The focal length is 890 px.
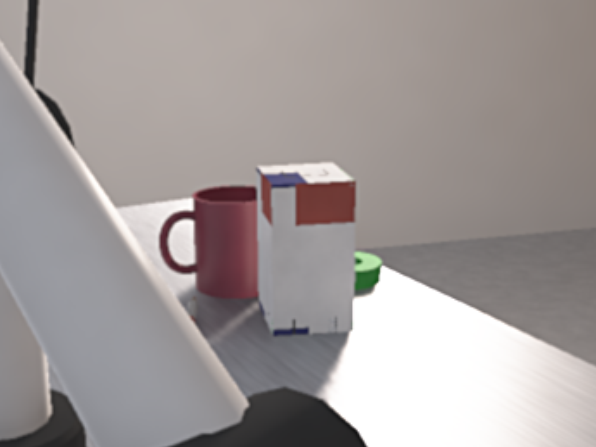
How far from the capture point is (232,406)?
0.327m

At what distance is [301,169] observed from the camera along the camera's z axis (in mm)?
796

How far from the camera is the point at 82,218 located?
0.369m

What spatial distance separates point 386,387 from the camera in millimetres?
681

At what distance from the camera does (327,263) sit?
76.5cm
